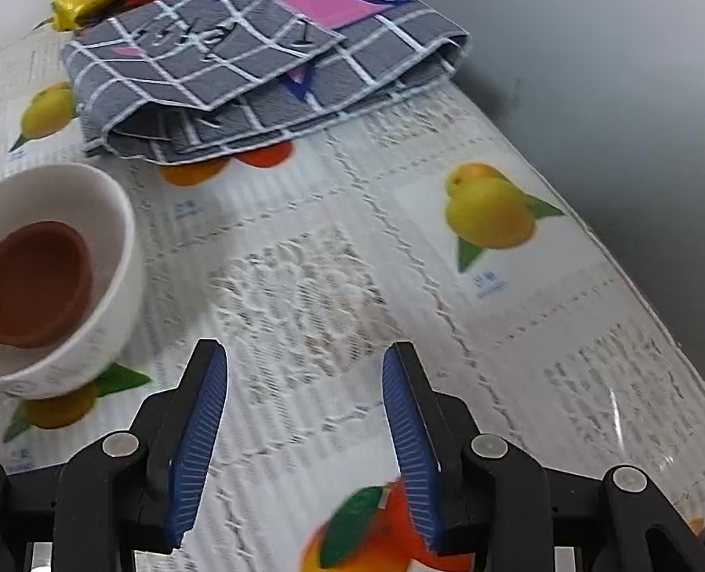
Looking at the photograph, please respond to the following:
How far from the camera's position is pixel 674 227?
32.9 centimetres

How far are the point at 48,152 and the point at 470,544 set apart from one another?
1.184 feet

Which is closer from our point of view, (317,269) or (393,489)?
(393,489)

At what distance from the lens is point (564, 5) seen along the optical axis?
327 mm

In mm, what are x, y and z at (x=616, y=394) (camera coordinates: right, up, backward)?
(127, -54, -203)

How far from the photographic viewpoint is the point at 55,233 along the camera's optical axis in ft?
0.673

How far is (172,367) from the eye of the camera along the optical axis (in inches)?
8.55

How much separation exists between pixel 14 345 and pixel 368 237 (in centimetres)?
18.3

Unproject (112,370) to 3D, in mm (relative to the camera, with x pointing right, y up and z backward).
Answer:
(-117, -44, -216)

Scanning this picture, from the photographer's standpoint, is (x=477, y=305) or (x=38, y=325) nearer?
(x=38, y=325)

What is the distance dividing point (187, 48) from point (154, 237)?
0.501ft

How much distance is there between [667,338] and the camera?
22.1 cm

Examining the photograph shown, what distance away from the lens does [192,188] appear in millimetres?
272

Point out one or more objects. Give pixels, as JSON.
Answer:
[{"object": "white bowl", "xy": [115, 231]}]

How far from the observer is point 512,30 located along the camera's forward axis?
401 mm

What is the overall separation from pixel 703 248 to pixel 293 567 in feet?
1.163

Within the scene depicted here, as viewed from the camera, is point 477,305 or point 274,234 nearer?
point 477,305

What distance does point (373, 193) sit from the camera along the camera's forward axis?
26.9cm
